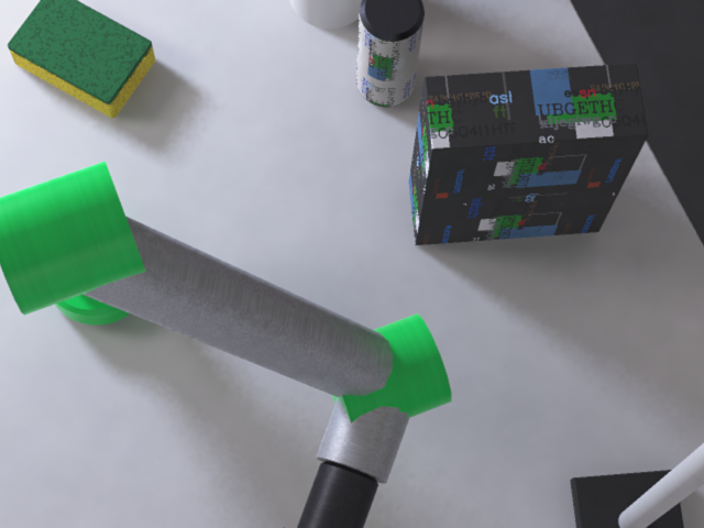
Work out how far the point at 178,33 is from the camera's viewpoint. (Unit: cm)
Answer:
133.5 cm.
Could you estimate how far the can located at 388,50 is from the camera? (Unit: cm)
Answer:
120.7 cm.
Measure the straight-line distance from the point at 99,281 to the sponge located at 83,53. (Unit: cm)
Answer:
50.2 cm.
